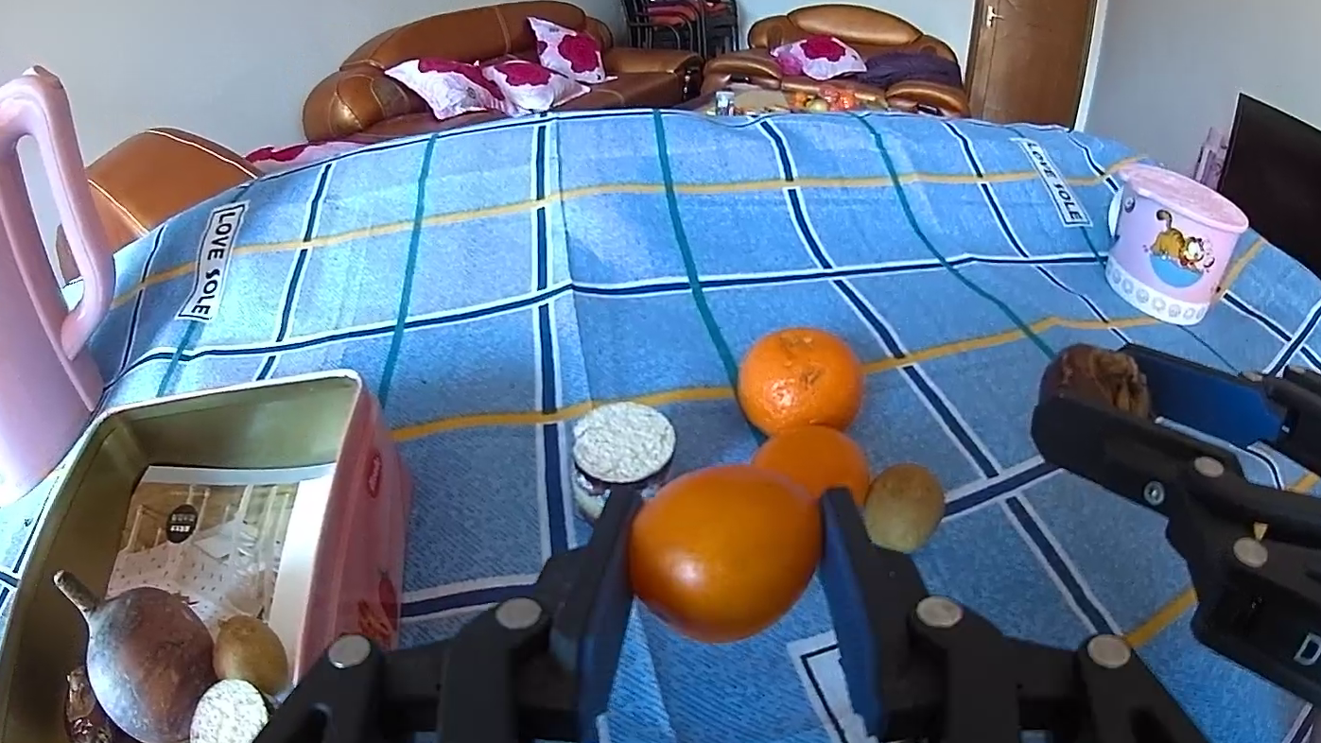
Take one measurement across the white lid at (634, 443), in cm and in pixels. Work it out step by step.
Real size ~ 3.1 cm
Edges: (574, 443), (674, 443)
Size in the image = 674 - 574 = 100 px
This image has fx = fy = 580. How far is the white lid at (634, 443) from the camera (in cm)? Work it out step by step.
Depth = focal length * real size / size in the image = 580 * 3.1 / 100 = 18.0 cm
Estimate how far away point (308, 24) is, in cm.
162.0
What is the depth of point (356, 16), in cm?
183.1
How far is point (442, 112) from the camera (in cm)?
175.7
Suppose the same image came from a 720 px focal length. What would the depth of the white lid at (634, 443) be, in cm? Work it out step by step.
Depth = focal length * real size / size in the image = 720 * 3.1 / 100 = 22.3 cm
